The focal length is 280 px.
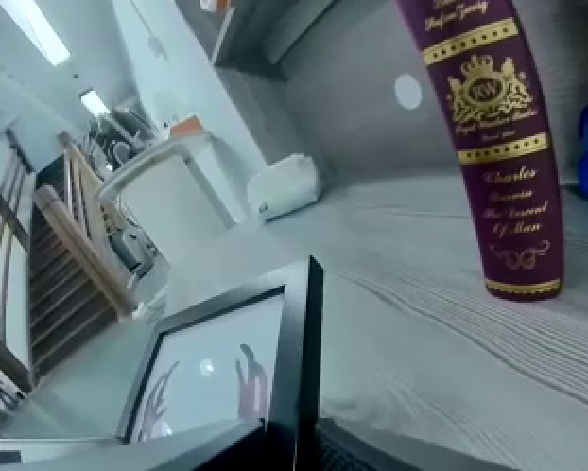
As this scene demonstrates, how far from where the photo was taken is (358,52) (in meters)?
0.41

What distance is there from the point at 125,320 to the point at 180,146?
1.92 meters

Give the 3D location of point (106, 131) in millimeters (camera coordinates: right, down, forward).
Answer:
(-891, -528, 1228)

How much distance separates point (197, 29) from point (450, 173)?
573 millimetres

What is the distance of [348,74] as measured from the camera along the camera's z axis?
46.0 cm

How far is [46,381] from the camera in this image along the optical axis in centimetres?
207.0

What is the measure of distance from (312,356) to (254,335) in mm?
33

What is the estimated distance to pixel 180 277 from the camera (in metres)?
0.56

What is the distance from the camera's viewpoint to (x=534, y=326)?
0.394 ft

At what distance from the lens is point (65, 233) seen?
2.03 m

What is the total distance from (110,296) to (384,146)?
102.54 inches

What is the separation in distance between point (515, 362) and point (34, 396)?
11.394ft

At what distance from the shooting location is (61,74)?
2620 mm

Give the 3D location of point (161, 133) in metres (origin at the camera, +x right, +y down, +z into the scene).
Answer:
(-0.671, -0.540, 1.386)

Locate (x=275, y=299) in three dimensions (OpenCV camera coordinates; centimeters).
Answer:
(-0.9, 3.1, 13.7)

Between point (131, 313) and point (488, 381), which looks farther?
point (131, 313)

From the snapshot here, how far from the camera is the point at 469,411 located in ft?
0.33

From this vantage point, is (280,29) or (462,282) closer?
(462,282)

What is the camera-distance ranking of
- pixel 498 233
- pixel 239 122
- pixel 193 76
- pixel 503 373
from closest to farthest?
1. pixel 503 373
2. pixel 498 233
3. pixel 239 122
4. pixel 193 76

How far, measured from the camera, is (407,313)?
17.9cm

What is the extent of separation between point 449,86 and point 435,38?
2.1cm

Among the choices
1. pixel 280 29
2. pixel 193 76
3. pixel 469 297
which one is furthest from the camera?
pixel 193 76

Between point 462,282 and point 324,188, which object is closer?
point 462,282
